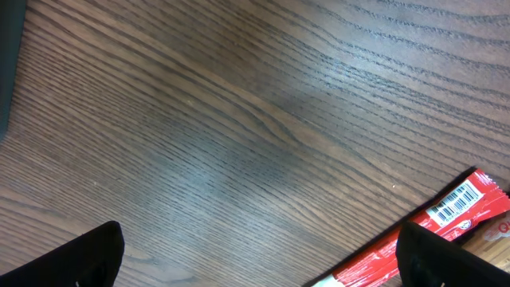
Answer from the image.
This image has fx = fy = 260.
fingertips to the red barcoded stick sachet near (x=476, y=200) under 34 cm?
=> Yes.
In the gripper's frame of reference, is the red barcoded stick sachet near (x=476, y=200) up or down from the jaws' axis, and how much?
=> 3.6 cm down.
